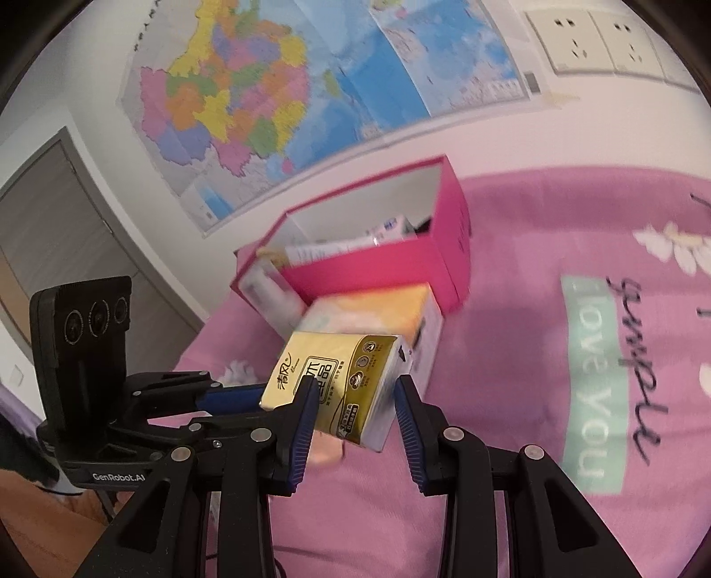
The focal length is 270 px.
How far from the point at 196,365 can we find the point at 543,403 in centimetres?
52.2

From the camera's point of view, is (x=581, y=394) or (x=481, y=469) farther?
(x=581, y=394)

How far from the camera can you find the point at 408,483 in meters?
0.16

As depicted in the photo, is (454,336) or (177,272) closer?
(454,336)

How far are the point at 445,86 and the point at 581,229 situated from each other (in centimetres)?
23.1

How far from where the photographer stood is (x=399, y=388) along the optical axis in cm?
10.8

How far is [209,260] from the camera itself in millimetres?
888

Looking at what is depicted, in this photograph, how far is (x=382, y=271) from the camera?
0.753ft

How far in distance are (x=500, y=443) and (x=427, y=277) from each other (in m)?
0.14

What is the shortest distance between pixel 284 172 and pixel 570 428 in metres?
0.54

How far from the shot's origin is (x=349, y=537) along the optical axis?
0.14 meters

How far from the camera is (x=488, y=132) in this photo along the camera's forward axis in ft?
0.84

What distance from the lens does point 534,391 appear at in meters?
0.16

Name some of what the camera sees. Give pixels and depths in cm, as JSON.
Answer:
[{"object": "pink cloth", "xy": [511, 356], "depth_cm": 18.6}, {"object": "yellow tissue pack", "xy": [338, 383], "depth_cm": 11.8}]

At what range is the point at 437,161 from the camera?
28.9 cm

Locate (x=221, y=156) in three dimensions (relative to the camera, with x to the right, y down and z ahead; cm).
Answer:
(-29.9, -34.2, 47.3)

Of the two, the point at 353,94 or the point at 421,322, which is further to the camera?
the point at 353,94

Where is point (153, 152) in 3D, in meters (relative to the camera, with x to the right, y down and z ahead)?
(-0.624, -0.488, 0.549)
